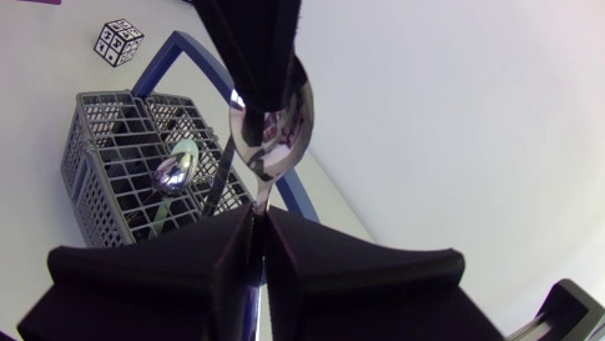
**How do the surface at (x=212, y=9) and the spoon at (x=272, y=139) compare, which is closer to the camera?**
the surface at (x=212, y=9)

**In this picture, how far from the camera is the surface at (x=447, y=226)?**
677 mm

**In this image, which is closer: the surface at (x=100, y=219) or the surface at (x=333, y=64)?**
the surface at (x=100, y=219)

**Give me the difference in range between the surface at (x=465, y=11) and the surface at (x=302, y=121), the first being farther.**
460 mm

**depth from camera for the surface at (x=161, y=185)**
203 mm

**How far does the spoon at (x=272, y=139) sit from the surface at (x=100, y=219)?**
201 mm

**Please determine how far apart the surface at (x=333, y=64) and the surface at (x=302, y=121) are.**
697 mm

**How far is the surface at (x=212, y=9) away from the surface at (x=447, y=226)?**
768 mm

